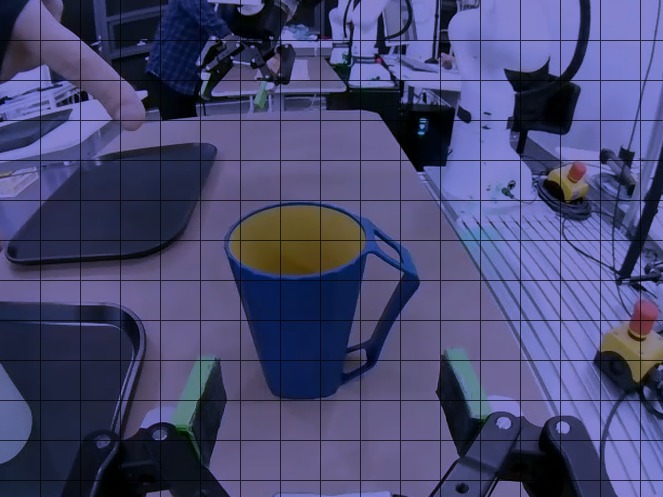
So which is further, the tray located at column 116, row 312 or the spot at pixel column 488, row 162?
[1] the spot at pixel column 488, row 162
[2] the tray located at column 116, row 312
1
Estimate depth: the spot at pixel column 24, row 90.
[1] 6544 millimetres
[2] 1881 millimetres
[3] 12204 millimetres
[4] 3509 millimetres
4
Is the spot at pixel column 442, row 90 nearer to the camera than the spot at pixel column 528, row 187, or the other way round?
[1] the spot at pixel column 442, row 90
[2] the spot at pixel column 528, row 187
2
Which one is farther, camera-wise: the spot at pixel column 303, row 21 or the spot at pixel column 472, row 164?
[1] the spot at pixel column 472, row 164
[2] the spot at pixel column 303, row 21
2
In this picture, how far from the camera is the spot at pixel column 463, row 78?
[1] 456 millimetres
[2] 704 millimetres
2
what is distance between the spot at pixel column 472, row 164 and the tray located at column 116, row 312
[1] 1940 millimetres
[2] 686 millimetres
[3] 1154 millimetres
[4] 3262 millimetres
2
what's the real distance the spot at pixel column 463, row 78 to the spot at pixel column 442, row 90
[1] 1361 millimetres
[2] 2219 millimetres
1
